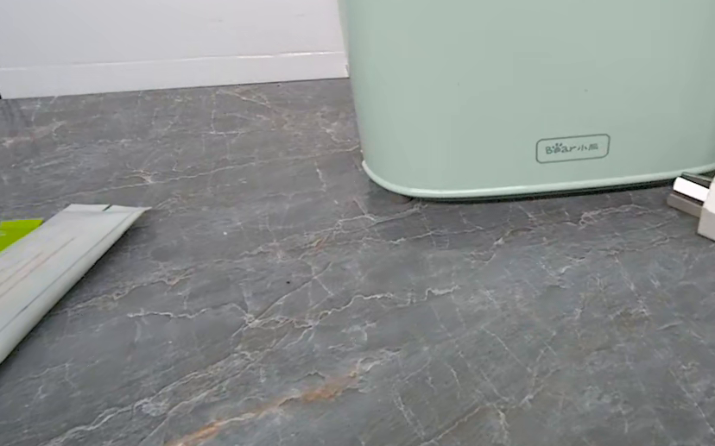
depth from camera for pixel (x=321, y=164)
38.4 cm

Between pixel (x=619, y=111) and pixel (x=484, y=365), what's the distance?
13.4 cm

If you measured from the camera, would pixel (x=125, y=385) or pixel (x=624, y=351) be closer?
Pixel (x=624, y=351)

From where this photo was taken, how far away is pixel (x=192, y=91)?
48.0 cm

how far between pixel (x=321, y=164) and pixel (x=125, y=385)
15.7 cm

